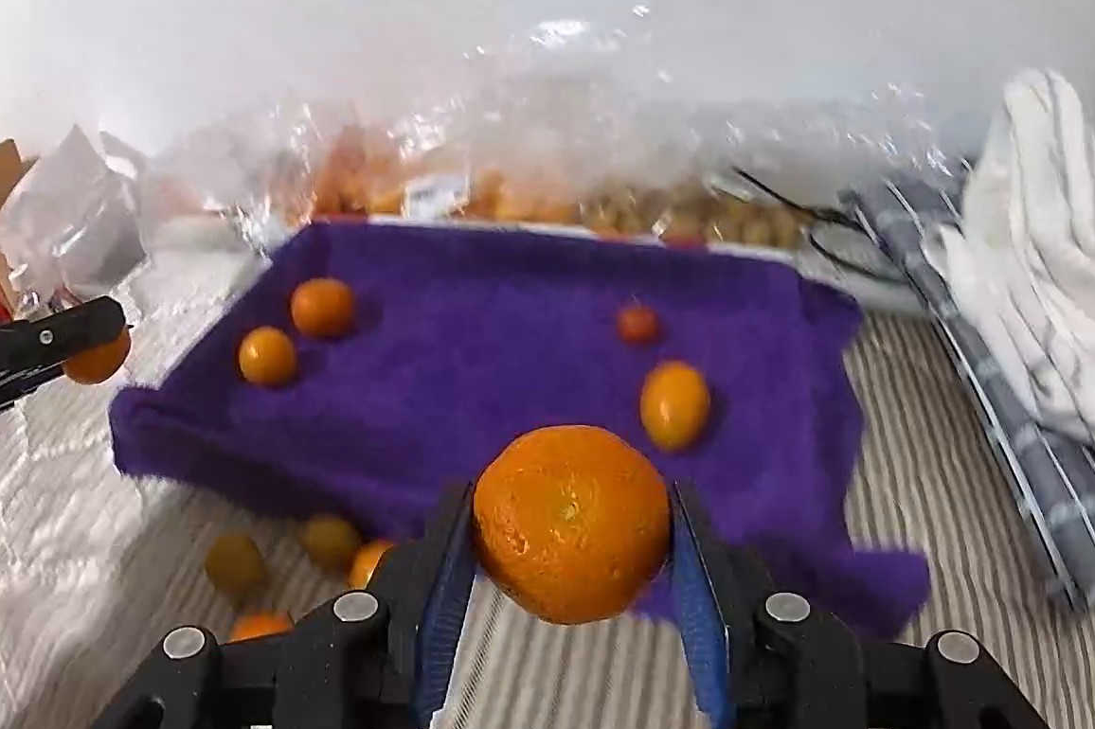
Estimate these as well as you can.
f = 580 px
Is the mandarin seen at (571,522) a place that the purple towel seen at (483,385) reaches by moving closer to the camera or farther from the camera?
Closer.

Looking at the gripper camera image, is the mandarin seen at (571,522) narrower than 7.6 cm? Yes or no?
Yes.

